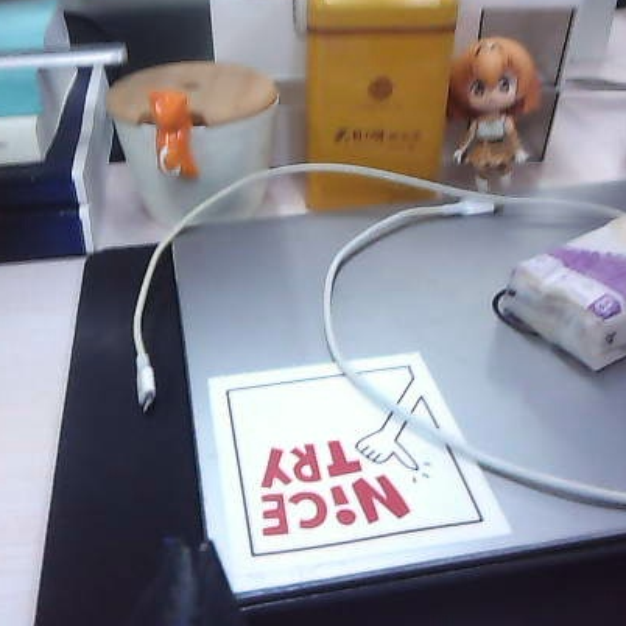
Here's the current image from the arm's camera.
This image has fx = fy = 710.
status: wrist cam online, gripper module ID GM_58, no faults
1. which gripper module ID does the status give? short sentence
The gripper module ID is GM_58.
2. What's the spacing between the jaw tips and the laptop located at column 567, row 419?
My estimate: 21.3 cm.
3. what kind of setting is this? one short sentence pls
It's a cluttered desk with personal items on it.
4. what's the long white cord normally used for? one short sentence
It's normally used for charging a device or transferring data.
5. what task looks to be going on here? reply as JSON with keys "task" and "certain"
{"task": "possibly tidying or picking up items, no clear action visible", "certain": false}
